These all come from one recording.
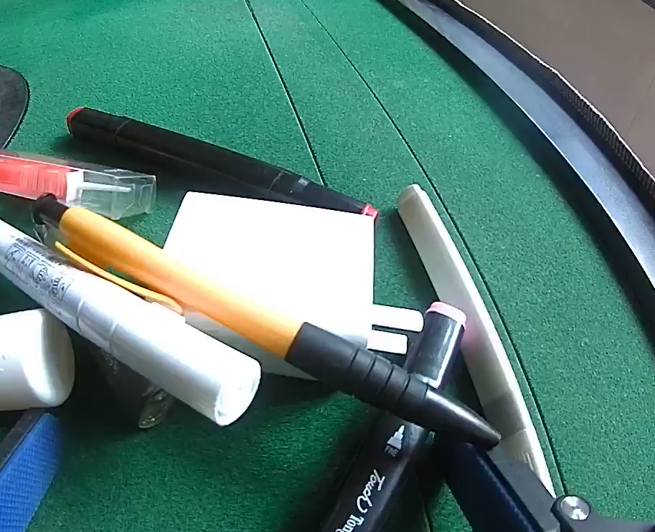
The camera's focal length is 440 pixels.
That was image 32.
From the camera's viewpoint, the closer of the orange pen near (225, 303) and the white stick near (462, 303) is the orange pen.
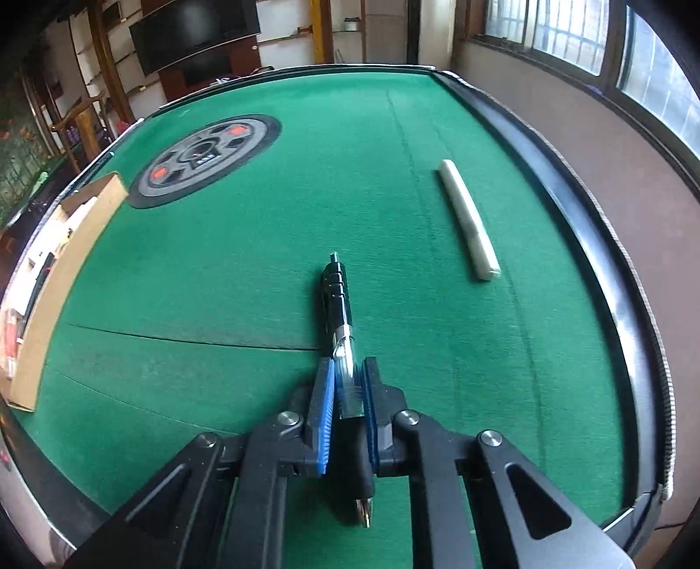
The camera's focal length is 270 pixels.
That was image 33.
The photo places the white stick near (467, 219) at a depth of 172 mm.
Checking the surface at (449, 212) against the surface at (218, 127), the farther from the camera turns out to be the surface at (218, 127).
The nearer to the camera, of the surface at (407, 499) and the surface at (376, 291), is the surface at (407, 499).
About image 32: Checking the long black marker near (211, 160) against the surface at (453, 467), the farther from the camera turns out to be the long black marker near (211, 160).
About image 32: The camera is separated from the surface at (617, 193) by 204 mm.
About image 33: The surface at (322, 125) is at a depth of 284 mm.
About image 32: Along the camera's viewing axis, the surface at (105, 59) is 234 mm out.
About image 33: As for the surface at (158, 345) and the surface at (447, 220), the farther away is the surface at (447, 220).
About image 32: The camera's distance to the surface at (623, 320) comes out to 159 mm.
